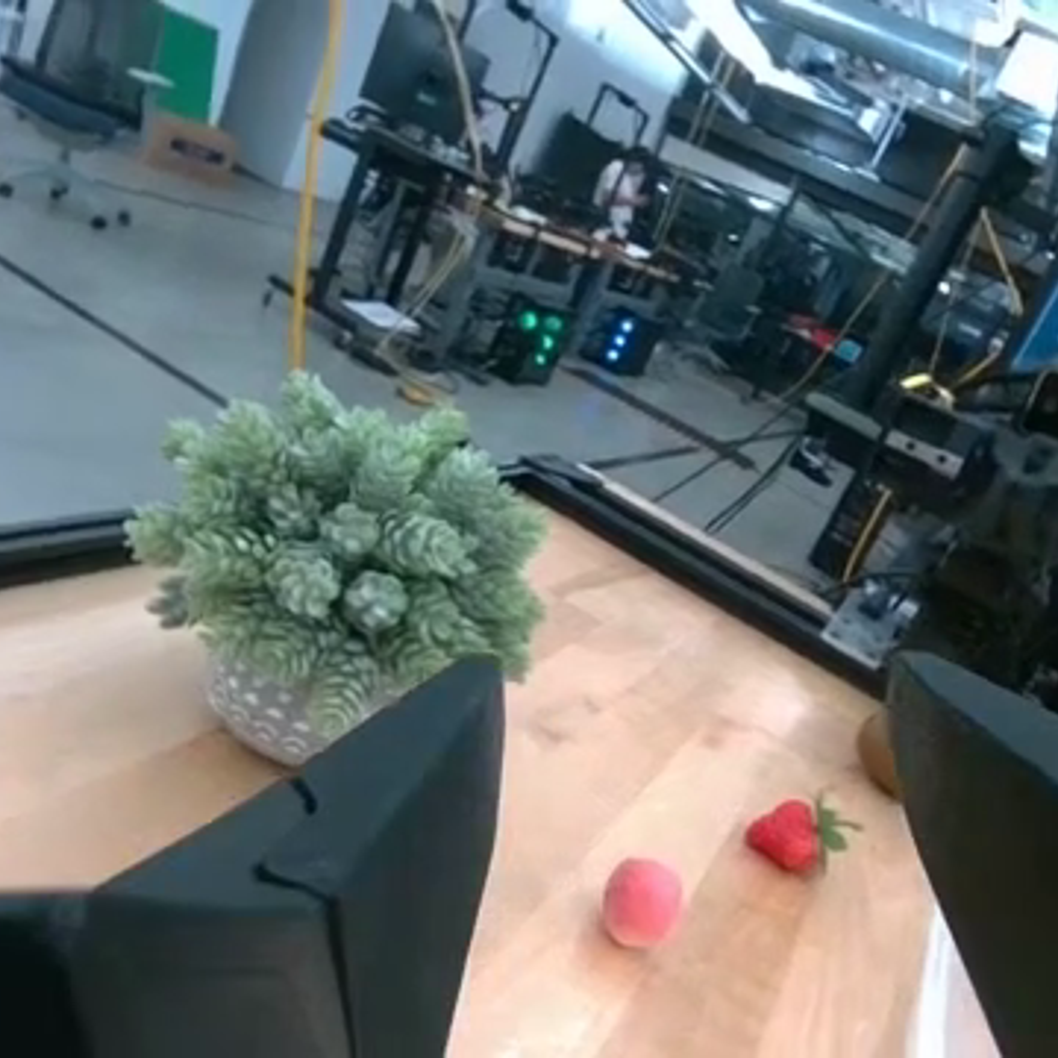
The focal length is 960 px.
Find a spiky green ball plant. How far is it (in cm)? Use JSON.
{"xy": [348, 539], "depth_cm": 31.5}
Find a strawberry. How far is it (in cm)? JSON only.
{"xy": [803, 827], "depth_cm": 46.1}
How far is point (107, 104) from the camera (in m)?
3.765
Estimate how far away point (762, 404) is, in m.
4.680
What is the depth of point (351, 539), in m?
0.315
